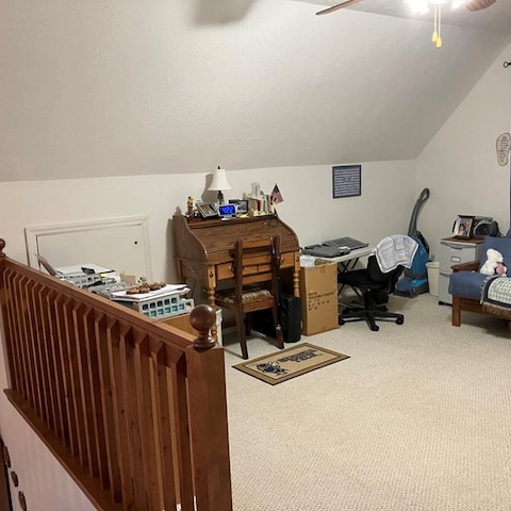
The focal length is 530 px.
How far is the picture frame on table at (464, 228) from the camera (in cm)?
528.5
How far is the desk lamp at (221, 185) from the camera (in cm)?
407.0
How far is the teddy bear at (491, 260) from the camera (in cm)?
453.1
